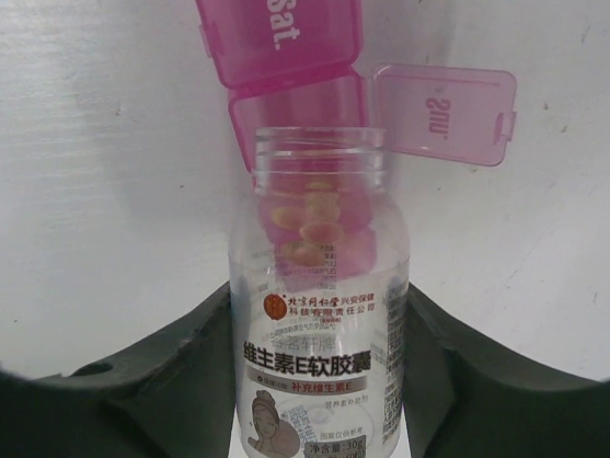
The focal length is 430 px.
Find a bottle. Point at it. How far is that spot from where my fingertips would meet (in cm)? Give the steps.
Where the fingertips would meet: at (320, 286), depth ≈ 14.9 cm
Bottle: at (319, 249), depth ≈ 10.1 cm
Ahead = object depth - fingertip depth = 10.1 - 14.9 = -4.8 cm
Right of the fingertips ≈ 0.0 cm
Down from the fingertips ≈ -1.4 cm
Distance = √(ahead² + right² + down²) = √((-4.8)² + 0.0² + (-1.4)²) = 5.0 cm
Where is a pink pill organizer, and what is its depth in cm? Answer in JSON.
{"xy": [280, 29], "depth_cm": 10.4}
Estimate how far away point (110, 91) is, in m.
0.127
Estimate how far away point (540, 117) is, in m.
0.167
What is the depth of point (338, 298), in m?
0.102
